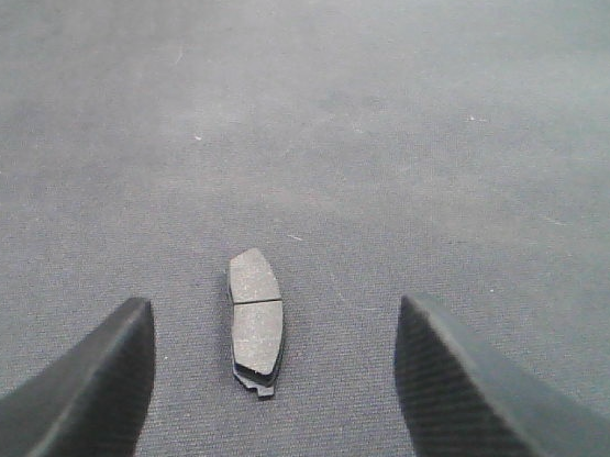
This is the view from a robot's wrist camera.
The surface at <131, 187> — depth?
A: 27.3 centimetres
B: 46.1 centimetres
=> B
The surface at <104, 149> or the surface at <346, 356>, which one's closer?
A: the surface at <346, 356>
B: the surface at <104, 149>
=> A
Judge whether the surface at <213, 223> lies more than 33 centimetres away from the camera.
A: Yes
B: No
=> A
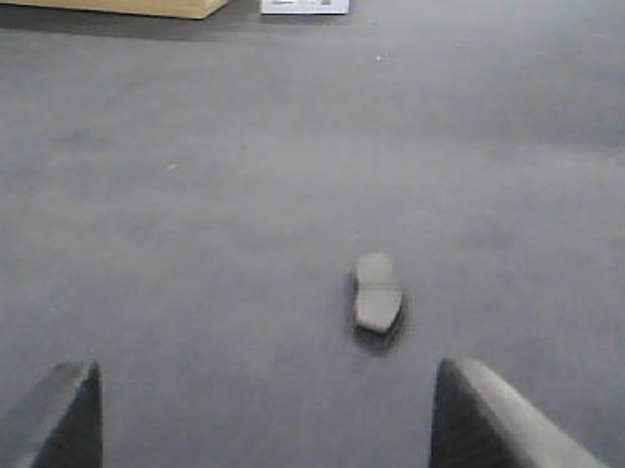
The surface at <293, 288> — depth?
A: 115.5 centimetres
B: 64.5 centimetres
=> B
The surface at <556, 218> or the surface at <113, 26>, which one's closer?
A: the surface at <556, 218>
B: the surface at <113, 26>
=> A
Judge whether the surface at <605, 420> lies more than 120 centimetres away from the camera.
A: Yes
B: No
=> B
